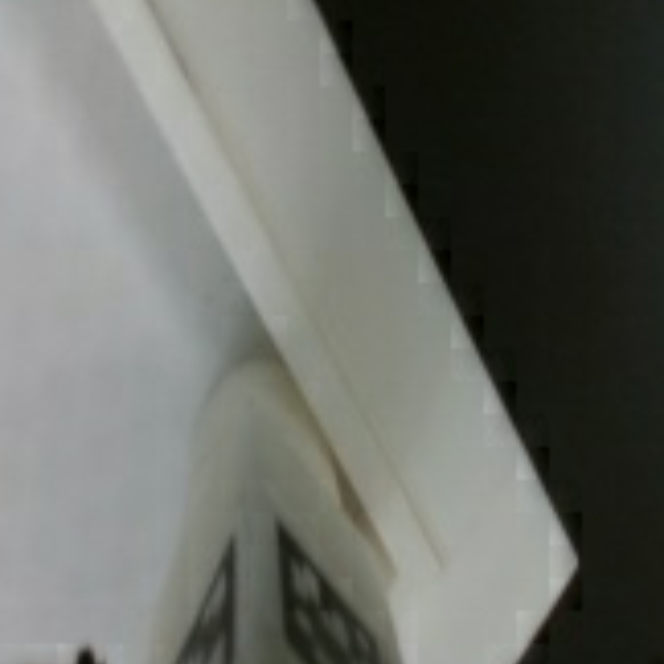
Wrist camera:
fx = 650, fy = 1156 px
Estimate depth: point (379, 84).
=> 0.142 m
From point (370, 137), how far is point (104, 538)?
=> 0.081 m
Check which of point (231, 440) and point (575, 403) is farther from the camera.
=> Point (575, 403)
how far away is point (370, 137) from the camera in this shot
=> 0.118 m
